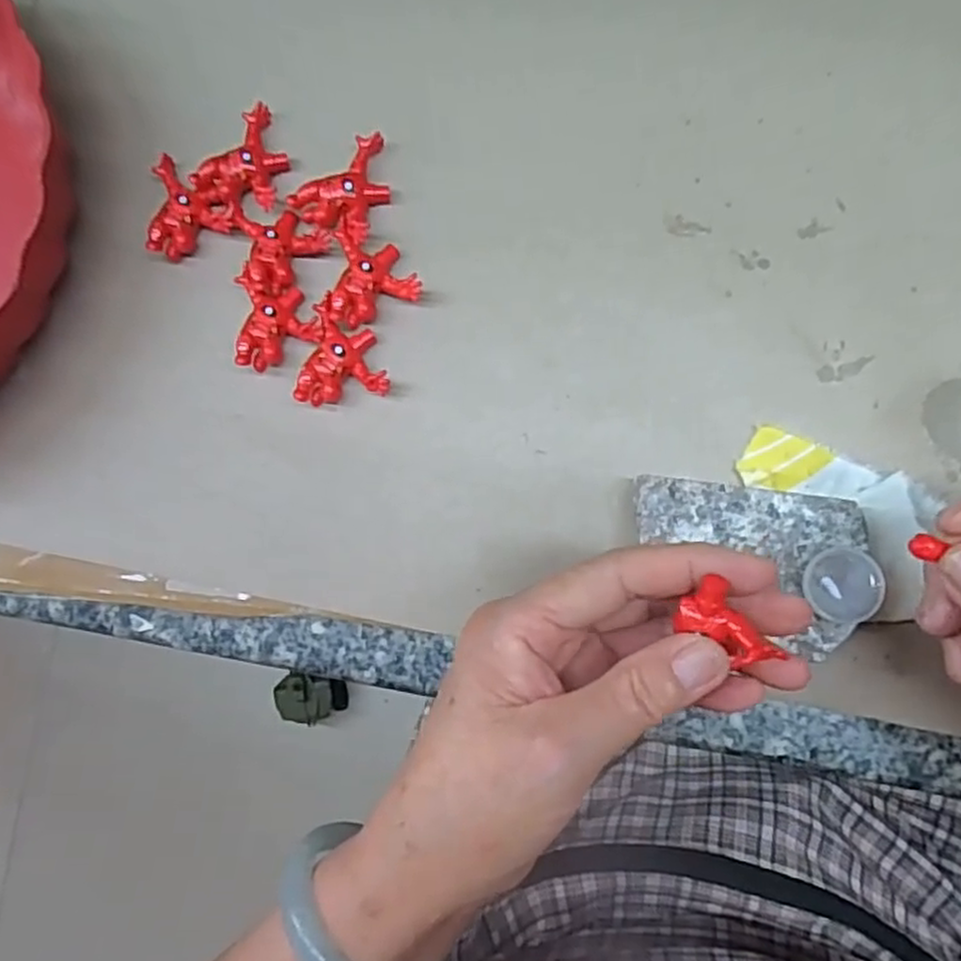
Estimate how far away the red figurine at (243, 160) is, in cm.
32.5
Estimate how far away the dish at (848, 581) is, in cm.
26.2
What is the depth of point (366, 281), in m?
0.305
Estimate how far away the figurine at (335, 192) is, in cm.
31.8
